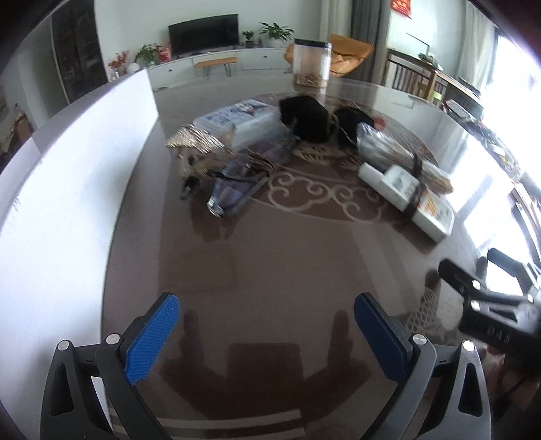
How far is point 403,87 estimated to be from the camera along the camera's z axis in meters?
1.580

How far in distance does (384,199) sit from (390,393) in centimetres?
18.5

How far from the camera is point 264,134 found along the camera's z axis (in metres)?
0.228

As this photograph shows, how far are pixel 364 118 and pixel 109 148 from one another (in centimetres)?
29.5

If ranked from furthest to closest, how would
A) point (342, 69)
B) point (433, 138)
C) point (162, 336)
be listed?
point (342, 69), point (433, 138), point (162, 336)

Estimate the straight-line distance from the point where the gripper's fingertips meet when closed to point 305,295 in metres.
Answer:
0.030

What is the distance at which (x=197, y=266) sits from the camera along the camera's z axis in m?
0.154

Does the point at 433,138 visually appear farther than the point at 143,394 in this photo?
Yes

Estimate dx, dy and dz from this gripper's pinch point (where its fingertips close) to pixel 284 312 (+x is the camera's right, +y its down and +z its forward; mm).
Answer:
(12, 15, 6)

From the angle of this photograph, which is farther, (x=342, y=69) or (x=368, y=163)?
(x=342, y=69)

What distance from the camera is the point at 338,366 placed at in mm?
115

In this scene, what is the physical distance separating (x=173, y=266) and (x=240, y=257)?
5.4 centimetres

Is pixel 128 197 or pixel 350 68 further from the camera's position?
pixel 350 68

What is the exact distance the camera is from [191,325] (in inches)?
5.09

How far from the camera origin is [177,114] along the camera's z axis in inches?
12.42

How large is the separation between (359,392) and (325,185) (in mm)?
187

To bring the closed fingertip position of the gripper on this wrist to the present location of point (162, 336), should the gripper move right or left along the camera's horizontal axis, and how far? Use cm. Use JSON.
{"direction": "left", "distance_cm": 5.3}

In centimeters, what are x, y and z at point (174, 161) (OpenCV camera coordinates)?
(-11.2, -9.3, 22.7)

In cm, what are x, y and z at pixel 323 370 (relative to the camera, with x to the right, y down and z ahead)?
(3.7, 8.5, 11.4)

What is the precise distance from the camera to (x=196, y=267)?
154 mm

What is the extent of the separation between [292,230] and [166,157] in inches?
7.41

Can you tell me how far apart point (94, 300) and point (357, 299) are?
7.51 inches

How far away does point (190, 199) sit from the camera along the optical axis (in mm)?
192

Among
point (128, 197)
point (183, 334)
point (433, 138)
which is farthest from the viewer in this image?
point (433, 138)

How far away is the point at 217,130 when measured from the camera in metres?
0.199

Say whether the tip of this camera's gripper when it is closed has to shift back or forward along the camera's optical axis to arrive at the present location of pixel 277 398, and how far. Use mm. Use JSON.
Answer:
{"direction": "back", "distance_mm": 27}

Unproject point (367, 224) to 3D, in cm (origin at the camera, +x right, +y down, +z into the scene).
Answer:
(9.3, -1.3, 17.8)
